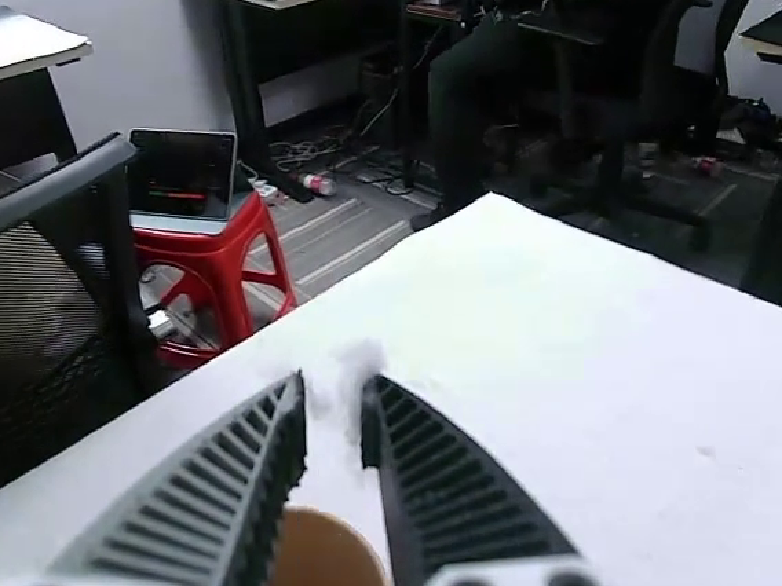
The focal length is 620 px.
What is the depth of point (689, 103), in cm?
152.8
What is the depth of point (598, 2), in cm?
145.2
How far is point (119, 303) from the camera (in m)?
0.687
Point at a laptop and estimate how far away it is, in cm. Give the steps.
Location: (183, 180)
Edge pixels: (186, 232), (190, 131)
Size in pixels = sqrt((190 - 186)^2 + (232 - 131)^2) = 101 px
Actual size: about 22.6 cm
Distance = focal length * actual size / size in pixels = 620 * 22.6 / 101 = 138.7 cm
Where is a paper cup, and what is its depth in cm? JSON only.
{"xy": [324, 561], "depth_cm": 24.0}
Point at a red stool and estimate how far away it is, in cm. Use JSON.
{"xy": [211, 262], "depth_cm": 131.5}
